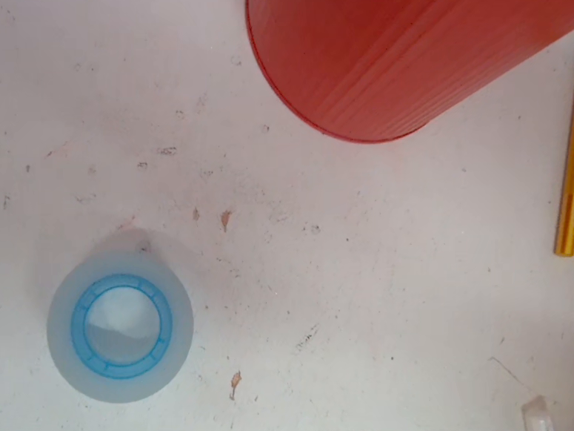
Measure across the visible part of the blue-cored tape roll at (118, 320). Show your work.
True span ≈ 5.0 cm
Edges: (47, 330), (192, 323)
Span in the image = √((192 − 47)² + (330 − 323)²) = 145 px
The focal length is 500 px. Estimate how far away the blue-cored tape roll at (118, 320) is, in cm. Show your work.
Depth = focal length × true span ÷ span in the image = 500 × 5.0 ÷ 145 = 17.2 cm
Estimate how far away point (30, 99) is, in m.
0.189
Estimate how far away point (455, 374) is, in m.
0.224
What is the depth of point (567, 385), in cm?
23.7
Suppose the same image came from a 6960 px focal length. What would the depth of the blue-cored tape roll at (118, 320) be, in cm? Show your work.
Depth = focal length × true span ÷ span in the image = 6960 × 5.0 ÷ 145 = 240.0 cm
